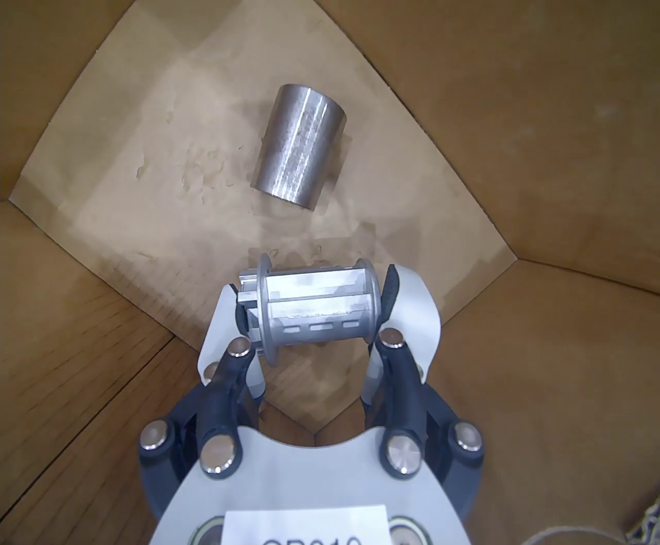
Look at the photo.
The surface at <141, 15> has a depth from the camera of 125mm.
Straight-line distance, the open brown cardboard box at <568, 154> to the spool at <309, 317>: 119mm.
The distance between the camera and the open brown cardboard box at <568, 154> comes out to 87mm.
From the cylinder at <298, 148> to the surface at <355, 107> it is 56mm.
